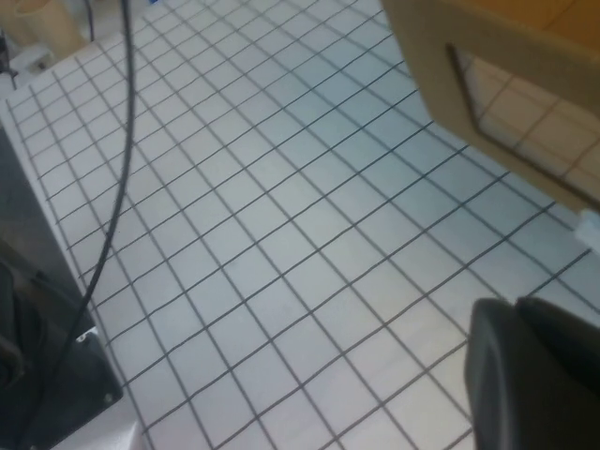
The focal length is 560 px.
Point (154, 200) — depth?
About 61.4 cm.
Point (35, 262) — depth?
About 59.0 cm.
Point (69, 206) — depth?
About 64.6 cm.
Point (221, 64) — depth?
About 73.5 cm.
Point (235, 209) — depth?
About 56.8 cm.
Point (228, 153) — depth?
About 62.4 cm.
